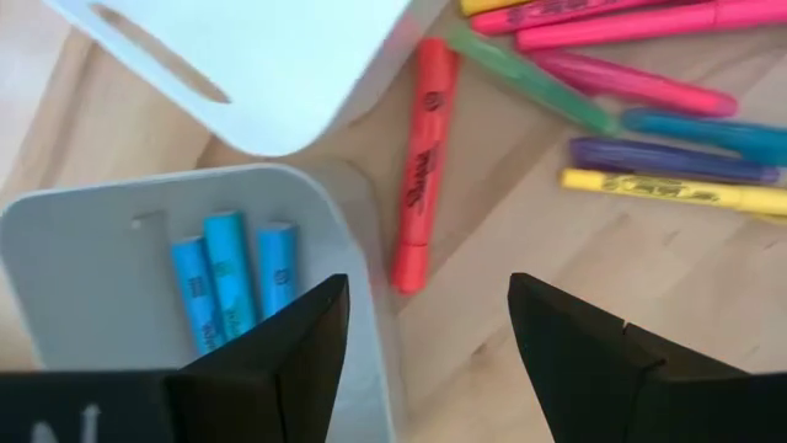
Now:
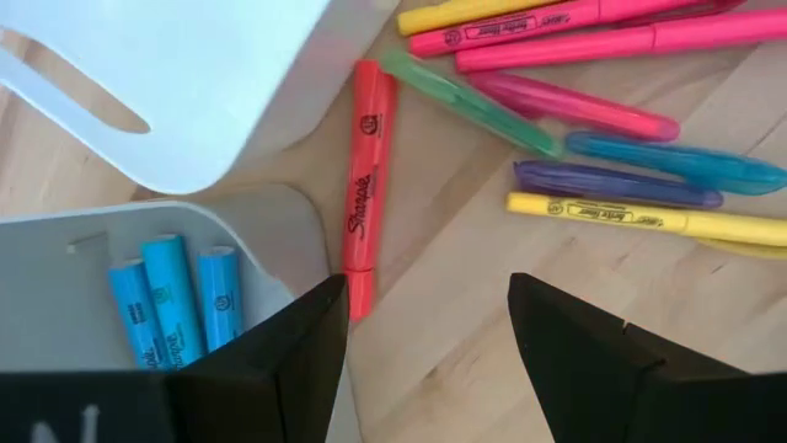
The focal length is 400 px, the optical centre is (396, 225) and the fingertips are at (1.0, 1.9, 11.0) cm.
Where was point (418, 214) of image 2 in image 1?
[474, 190]
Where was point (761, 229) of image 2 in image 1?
out of view
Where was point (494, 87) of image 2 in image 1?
[554, 65]
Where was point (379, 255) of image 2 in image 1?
[434, 230]
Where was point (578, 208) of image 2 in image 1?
[633, 184]
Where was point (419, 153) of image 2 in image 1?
[476, 130]
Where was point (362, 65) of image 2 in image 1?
[426, 43]
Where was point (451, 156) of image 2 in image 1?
[509, 133]
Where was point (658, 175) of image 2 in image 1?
[714, 151]
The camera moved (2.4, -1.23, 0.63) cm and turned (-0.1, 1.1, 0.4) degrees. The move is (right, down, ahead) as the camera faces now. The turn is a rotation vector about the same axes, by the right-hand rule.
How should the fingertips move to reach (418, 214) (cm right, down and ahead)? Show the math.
In image 1: (474, 190)
Lens distortion: small
Corrected for the turn = (474, 190) rotated by (0.1, -1.1, -0.4) degrees = (466, 189)
Disparity in x = 466 - 418 = 48 px
Pixels from centre = 466 - 396 = 70 px
Depth = (focal length × move right - pixels from centre × move ahead) / disparity = (400 × 2.4 - 70 × 0.63) / 48 = (960 - 44.1) / 48 = 915.9 / 48 = 19.1 cm
Right of the camera = (x - centre x) × depth / focal length = (418 - 396) × 19.1 / 400 = 1.1 cm
Down from the camera = (y - centre y) × depth / focal length = (214 - 225) × 19.1 / 400 = -0.5 cm
From the fingertips = (right, down, depth) - fingertips = (1.1, -0.5, 19.1) - (1.0, 1.9, 11.0) = (0.1, -2.4, 8.1) cm
Would closing now pinch that exact spot? no
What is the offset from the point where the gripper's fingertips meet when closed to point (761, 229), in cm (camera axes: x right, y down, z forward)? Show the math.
In image 1: out of view, so can't triangulate
Estimated depth ≈ 16.5 cm
Right of the camera ≈ 15.3 cm
Down from the camera ≈ 0.2 cm
From the fingertips = (right, down, depth) - fingertips = (15.3, 0.2, 16.5) - (1.0, 1.9, 11.0) = (14.3, -1.7, 5.5) cm
Would closing now pinch that exact spot? no
